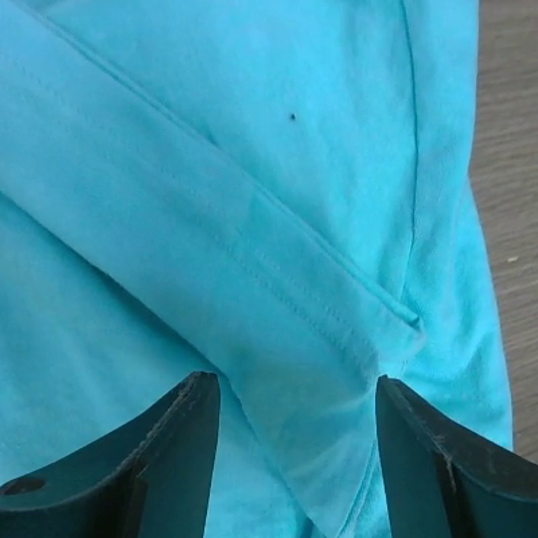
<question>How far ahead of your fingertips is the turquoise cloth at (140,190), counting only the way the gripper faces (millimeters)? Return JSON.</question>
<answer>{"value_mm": 40}</answer>
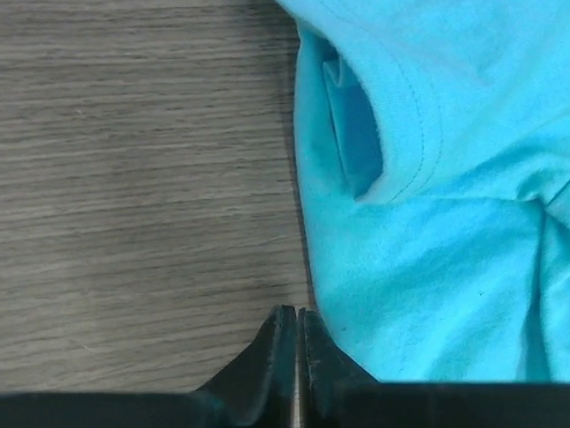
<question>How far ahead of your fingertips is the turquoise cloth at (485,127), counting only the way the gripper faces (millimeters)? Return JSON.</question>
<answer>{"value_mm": 40}</answer>
